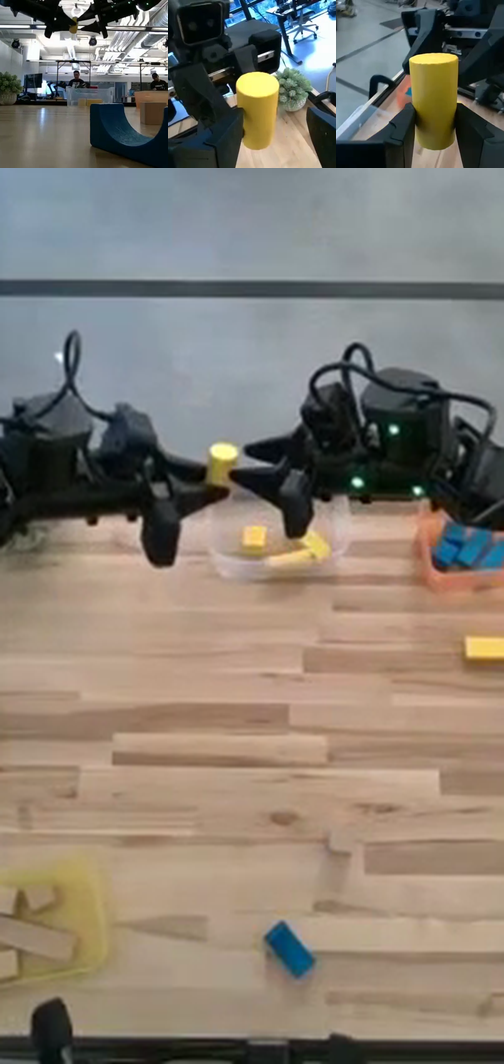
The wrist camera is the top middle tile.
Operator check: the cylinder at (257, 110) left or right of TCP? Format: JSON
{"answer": "left"}
